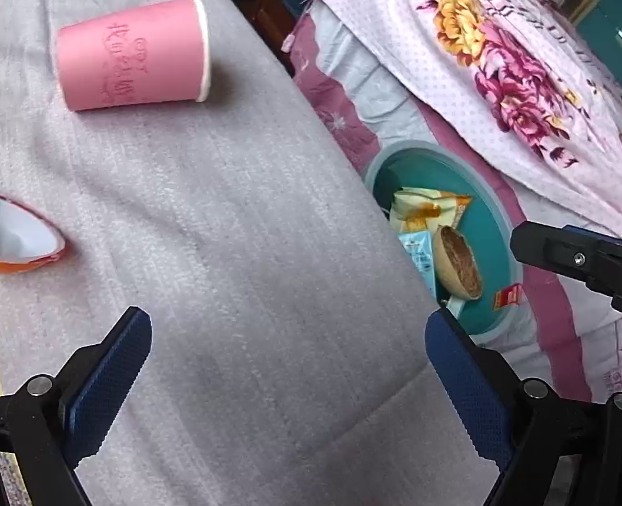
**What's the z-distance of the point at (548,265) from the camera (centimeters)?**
About 13.8cm

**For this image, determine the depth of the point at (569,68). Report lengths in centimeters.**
About 41.7cm

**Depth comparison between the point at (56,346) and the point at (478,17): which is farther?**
The point at (478,17)

